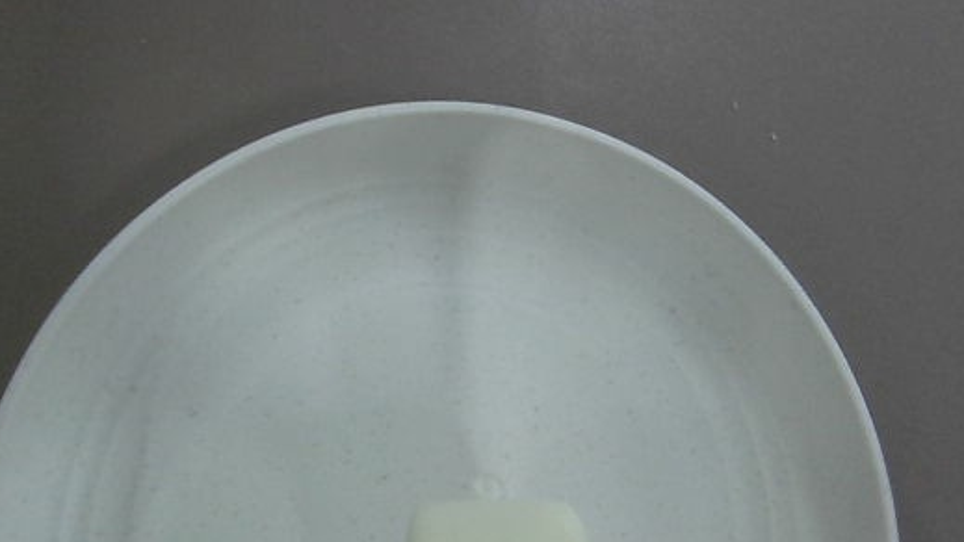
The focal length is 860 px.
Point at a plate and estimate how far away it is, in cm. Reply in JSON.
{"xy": [402, 305], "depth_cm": 21.4}
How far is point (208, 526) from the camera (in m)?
0.193
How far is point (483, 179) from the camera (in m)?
0.213
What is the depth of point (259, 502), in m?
0.196
